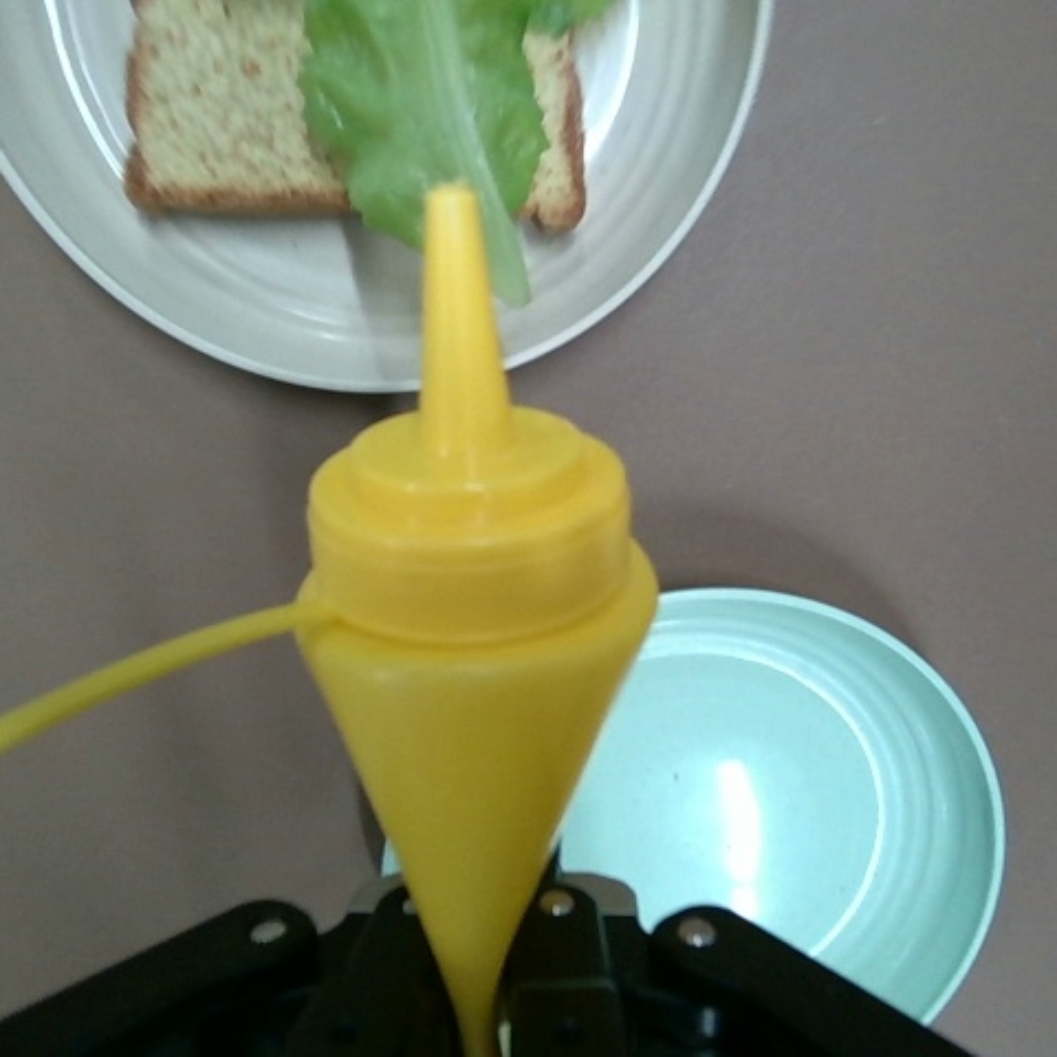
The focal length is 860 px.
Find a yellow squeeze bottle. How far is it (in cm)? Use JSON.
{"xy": [483, 578], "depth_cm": 9.7}
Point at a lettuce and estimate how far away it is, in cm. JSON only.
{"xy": [419, 86], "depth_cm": 19.1}
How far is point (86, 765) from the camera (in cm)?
27.2
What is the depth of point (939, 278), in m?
0.258
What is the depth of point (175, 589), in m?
0.261
